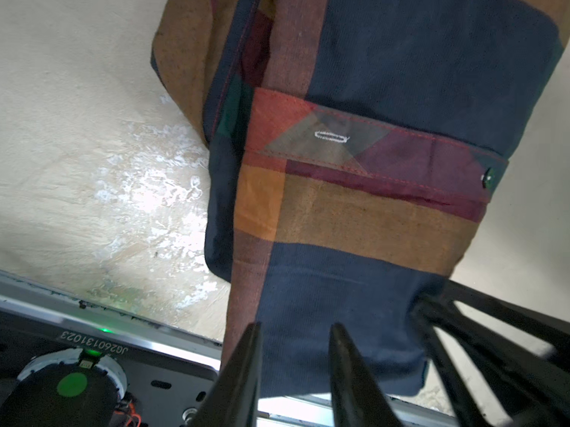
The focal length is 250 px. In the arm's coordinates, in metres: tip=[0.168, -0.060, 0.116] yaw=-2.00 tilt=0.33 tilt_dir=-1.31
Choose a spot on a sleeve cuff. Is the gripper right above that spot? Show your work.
Sleeve cuff: pixel (374, 147)
Going straight down, the gripper lands at: (270, 268)
Offset right in the image ≈ 0.059 m
Offset up in the image ≈ 0.061 m
Image right, in the arm's axes = (cos(yaw), sin(yaw)) = (cos(-2.00), sin(-2.00)) = (-0.416, -0.909)
Image up, in the arm's axes = (-sin(yaw), cos(yaw)) = (0.909, -0.416)
Move = offset right × image right + offset up × image up = 0.059 × (-0.416, -0.909) + 0.061 × (0.909, -0.416) = (0.031, -0.079) m
Target = tip + move = (0.168, -0.060) + (0.031, -0.079) = (0.199, -0.139) m
Length of the move = √(0.031² + (-0.079)²) = 0.085 m
Lined up (within 0.02 m)? 0.085 ≥ 0.02, so no
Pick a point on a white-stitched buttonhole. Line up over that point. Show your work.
White-stitched buttonhole: pixel (331, 136)
Going straight down, the gripper lands at: (270, 268)
Offset right in the image ≈ 0.035 m
Offset up in the image ≈ 0.066 m
Image right, in the arm's axes = (cos(yaw), sin(yaw)) = (cos(-2.00), sin(-2.00)) = (-0.416, -0.909)
Image up, in the arm's axes = (-sin(yaw), cos(yaw)) = (0.909, -0.416)
Move = offset right × image right + offset up × image up = 0.035 × (-0.416, -0.909) + 0.066 × (0.909, -0.416) = (0.045, -0.059) m
Target = tip + move = (0.168, -0.060) + (0.045, -0.059) = (0.213, -0.119) m
Length of the move = √(0.045² + (-0.059)²) = 0.074 m
Already lined up (within 0.02 m)? 0.074 ≥ 0.02, so no
